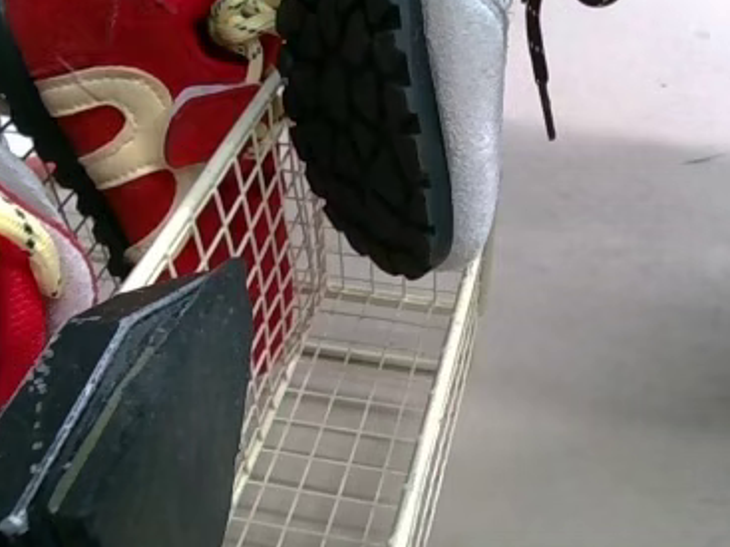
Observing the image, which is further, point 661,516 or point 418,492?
point 661,516

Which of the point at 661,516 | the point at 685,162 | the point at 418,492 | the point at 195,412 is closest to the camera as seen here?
the point at 195,412

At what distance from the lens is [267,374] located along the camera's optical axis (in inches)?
12.72

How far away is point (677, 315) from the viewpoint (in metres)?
0.345

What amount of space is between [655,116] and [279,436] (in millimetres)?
299

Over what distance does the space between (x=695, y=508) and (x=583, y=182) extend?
0.636 feet

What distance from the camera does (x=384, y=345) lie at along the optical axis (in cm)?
33.9

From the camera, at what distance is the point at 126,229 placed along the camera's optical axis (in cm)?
22.3

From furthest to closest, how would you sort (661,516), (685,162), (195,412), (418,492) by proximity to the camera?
1. (685,162)
2. (661,516)
3. (418,492)
4. (195,412)

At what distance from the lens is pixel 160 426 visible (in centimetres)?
7.2

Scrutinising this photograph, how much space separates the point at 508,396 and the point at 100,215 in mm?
179

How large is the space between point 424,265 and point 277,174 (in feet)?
0.243

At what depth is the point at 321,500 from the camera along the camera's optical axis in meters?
0.290

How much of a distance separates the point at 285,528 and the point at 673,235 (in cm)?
23.4

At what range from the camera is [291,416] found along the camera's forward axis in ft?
1.044

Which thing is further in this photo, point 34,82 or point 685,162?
point 685,162

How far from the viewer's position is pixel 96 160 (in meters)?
0.206

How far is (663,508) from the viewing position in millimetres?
279

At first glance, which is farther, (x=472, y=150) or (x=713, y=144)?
(x=713, y=144)

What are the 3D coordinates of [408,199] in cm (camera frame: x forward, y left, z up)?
(18.0, -1.1, 1.7)

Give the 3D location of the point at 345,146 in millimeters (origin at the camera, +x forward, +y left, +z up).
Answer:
(191, 4, 31)

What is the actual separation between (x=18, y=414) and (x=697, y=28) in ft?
1.842

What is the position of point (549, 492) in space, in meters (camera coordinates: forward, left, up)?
(0.289, -0.069, -0.080)
